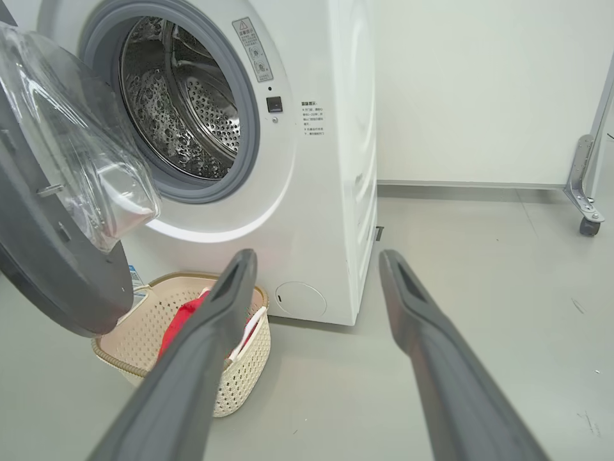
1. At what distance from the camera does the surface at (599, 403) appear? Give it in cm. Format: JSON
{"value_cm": 44.3}
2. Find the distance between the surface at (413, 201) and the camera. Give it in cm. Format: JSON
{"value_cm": 111.2}
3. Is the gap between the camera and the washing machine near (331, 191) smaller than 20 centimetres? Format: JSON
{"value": false}
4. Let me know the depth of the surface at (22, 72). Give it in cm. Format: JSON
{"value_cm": 26.2}
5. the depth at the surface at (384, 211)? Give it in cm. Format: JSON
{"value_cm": 107.8}
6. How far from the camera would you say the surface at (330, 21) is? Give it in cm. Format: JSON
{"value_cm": 37.0}
